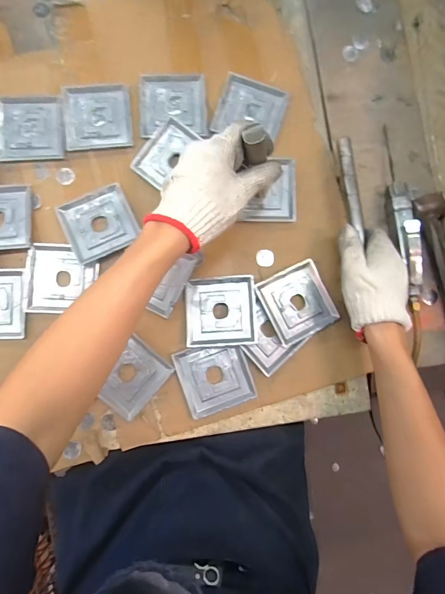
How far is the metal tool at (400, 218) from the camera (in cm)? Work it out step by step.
Opposite edges: (383, 125), (414, 310)
Actual size parallel to the image plane ≈ 25.5 cm
Apparent size = √((414 - 383)² + (310 - 125)²) = 188 px
Focal length ≈ 350 px
Distance from the camera = focal length · actual size / apparent size = 350 · 25.5 / 188 = 47.5 cm
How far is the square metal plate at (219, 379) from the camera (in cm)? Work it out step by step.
Opposite edges: (181, 388), (248, 364)
Actual size parallel to the image plane ≈ 9.3 cm
Apparent size = √((248 - 181)² + (388 - 364)²) = 71 px
Distance from the camera = focal length · actual size / apparent size = 350 · 9.3 / 71 = 45.8 cm
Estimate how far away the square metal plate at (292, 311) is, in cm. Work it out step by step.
Opposite edges: (281, 271), (313, 335)
Actual size parallel to the image plane ≈ 9.5 cm
Apparent size = √((313 - 281)² + (335 - 271)²) = 72 px
Distance from the camera = focal length · actual size / apparent size = 350 · 9.5 / 72 = 46.2 cm
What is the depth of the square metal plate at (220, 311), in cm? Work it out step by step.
Opposite edges: (220, 277), (220, 347)
Actual size parallel to the image plane ≈ 9.0 cm
Apparent size = 347 - 277 = 70 px
Distance from the camera = focal length · actual size / apparent size = 350 · 9.0 / 70 = 45.0 cm
